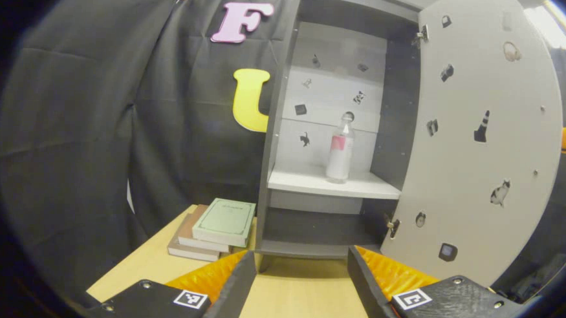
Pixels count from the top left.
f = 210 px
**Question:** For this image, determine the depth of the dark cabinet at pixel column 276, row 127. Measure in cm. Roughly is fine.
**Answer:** Its depth is about 48 centimetres.

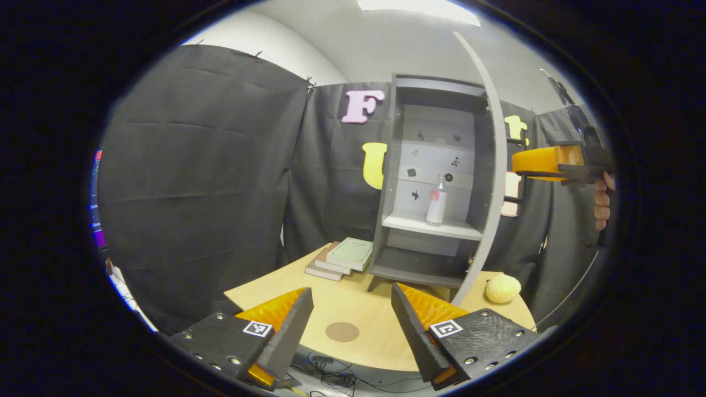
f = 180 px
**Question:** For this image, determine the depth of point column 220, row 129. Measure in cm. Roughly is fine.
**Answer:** Its depth is about 71 centimetres.

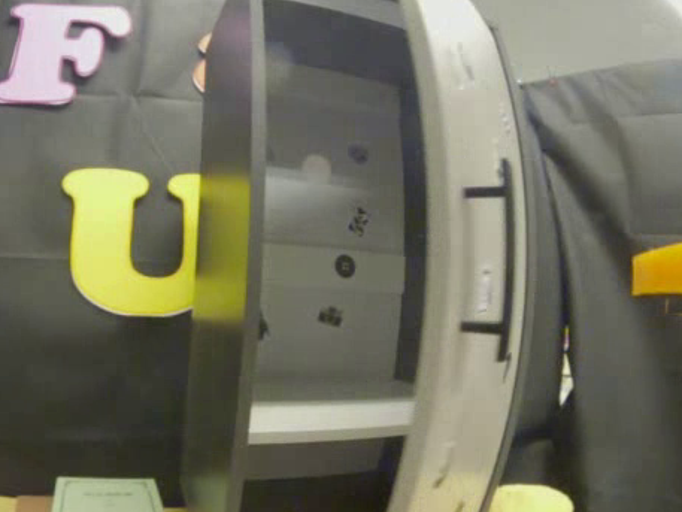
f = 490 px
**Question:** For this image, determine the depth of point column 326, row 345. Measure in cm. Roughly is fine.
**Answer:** Its depth is about 82 centimetres.

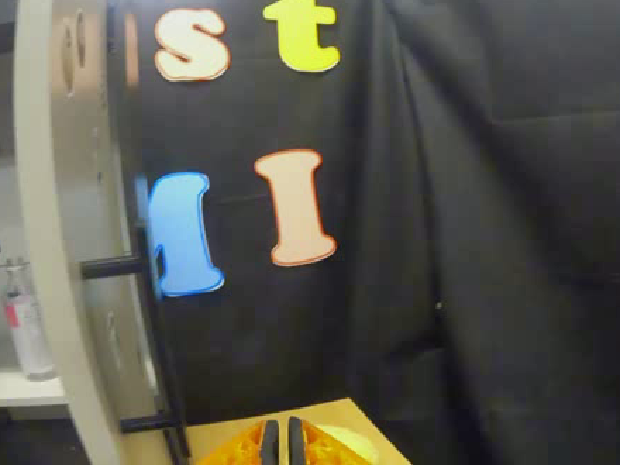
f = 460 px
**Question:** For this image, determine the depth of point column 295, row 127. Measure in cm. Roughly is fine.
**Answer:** Its depth is about 109 centimetres.

